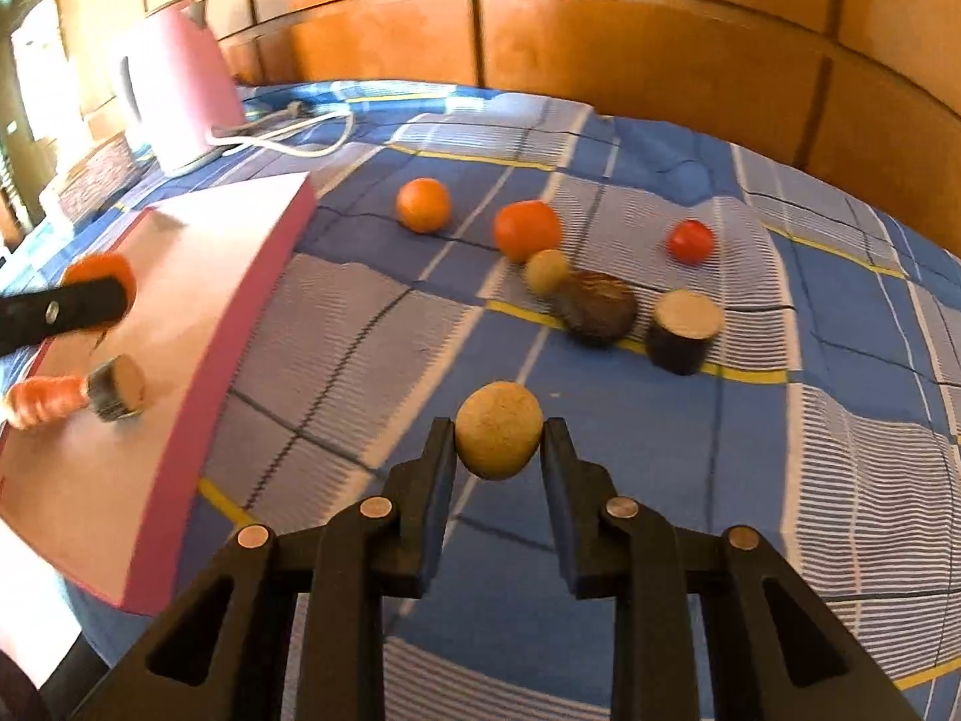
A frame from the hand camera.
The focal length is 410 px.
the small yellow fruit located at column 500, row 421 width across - 24 mm.
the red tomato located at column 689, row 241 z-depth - 230 mm.
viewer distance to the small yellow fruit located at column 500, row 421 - 108 mm.
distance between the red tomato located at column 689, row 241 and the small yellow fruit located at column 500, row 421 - 185 mm.
